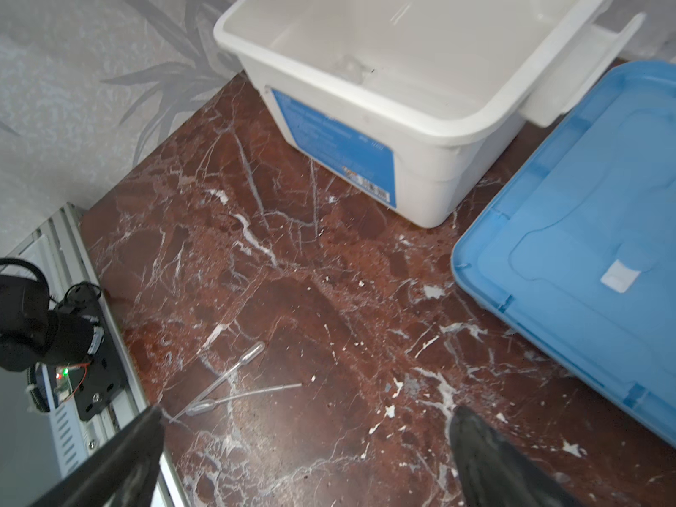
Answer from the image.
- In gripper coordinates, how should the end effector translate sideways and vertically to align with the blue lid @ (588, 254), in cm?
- right by 28 centimeters, then down by 4 centimeters
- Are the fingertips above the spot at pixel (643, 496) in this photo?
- yes
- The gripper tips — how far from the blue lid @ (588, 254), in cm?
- 34 centimeters
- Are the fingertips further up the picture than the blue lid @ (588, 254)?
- no
